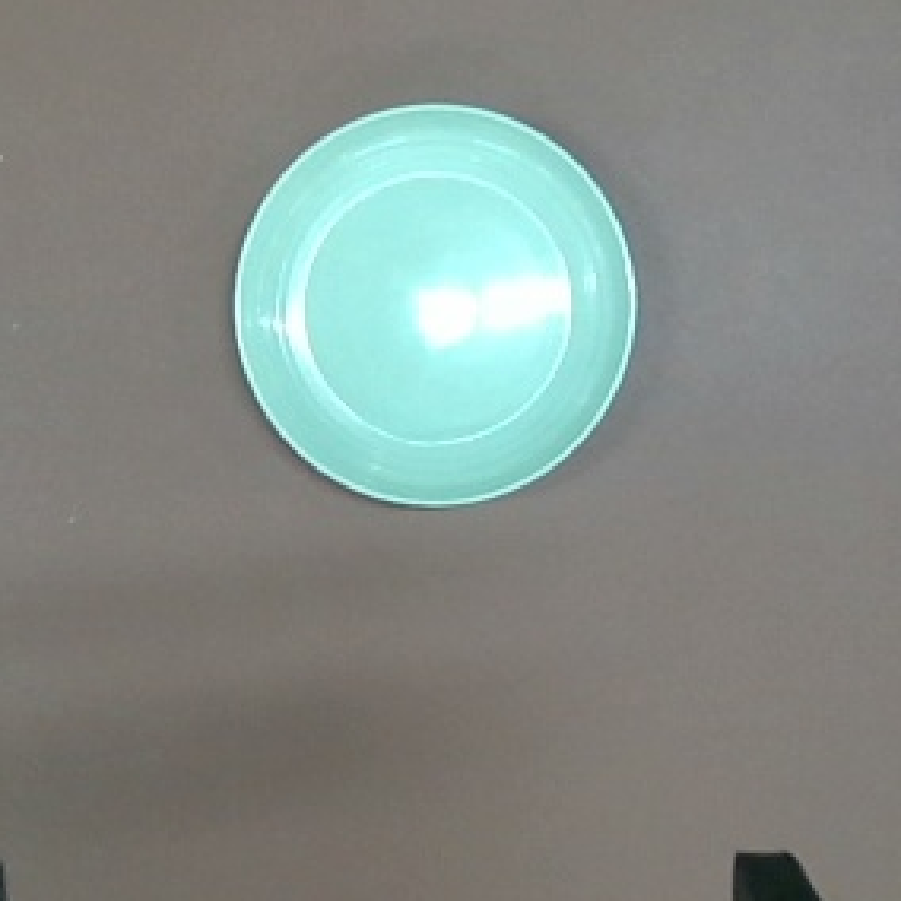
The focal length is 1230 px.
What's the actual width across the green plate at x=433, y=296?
0.20 m or so.
